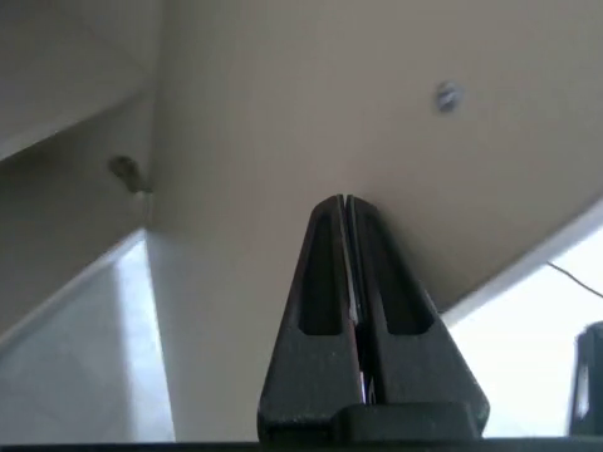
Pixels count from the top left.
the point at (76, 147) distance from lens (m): 0.61
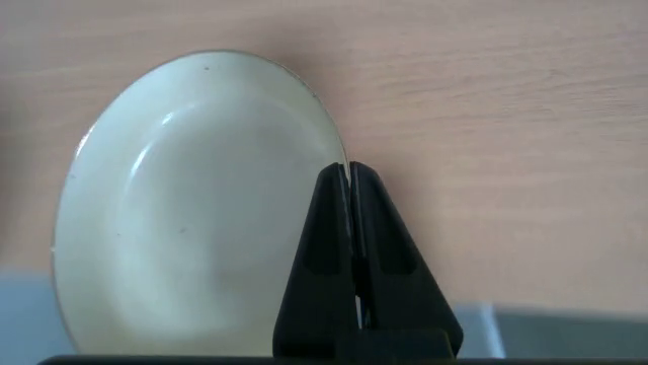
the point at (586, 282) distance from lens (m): 0.16
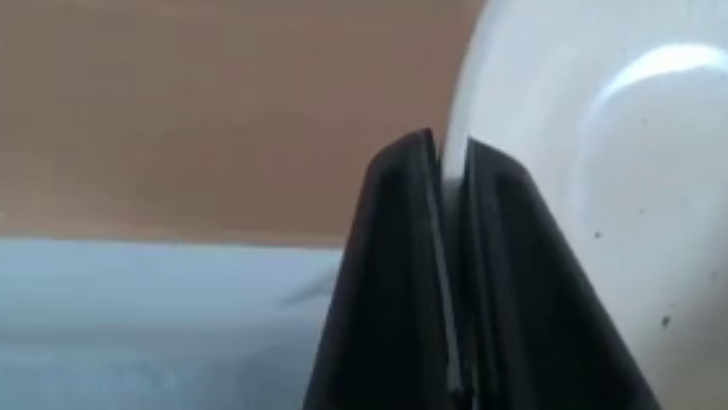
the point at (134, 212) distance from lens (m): 0.21
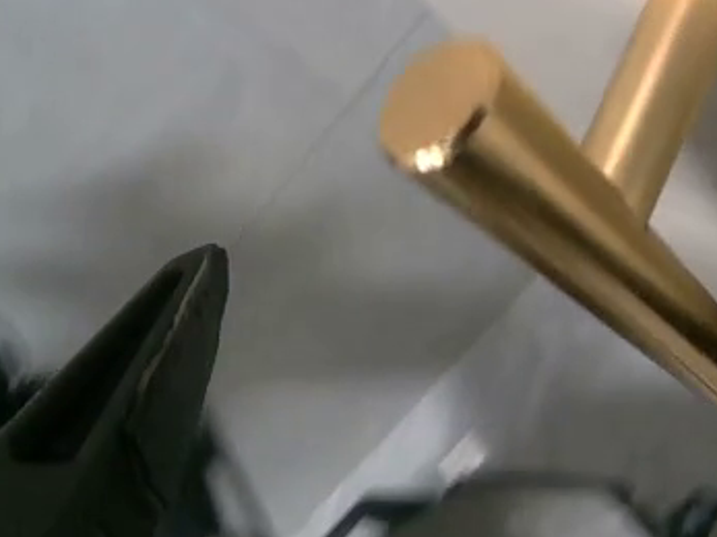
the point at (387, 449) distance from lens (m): 1.02
